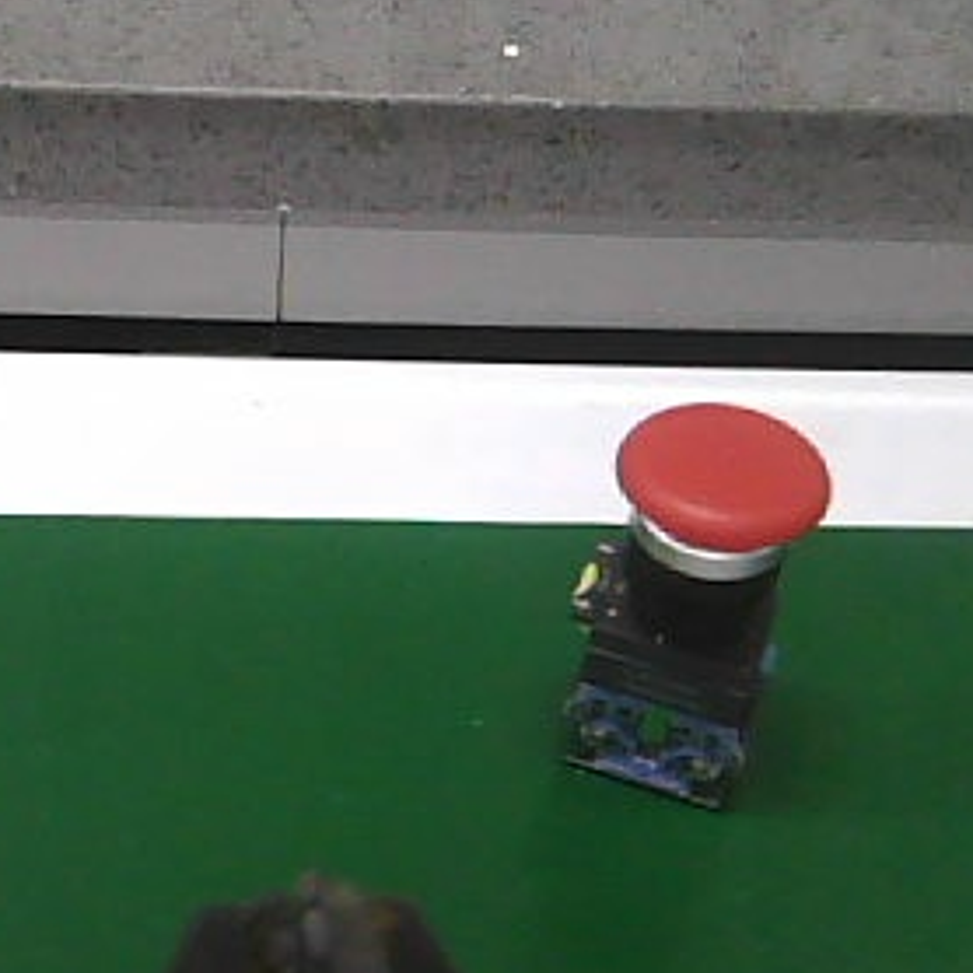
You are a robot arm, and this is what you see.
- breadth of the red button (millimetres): 38
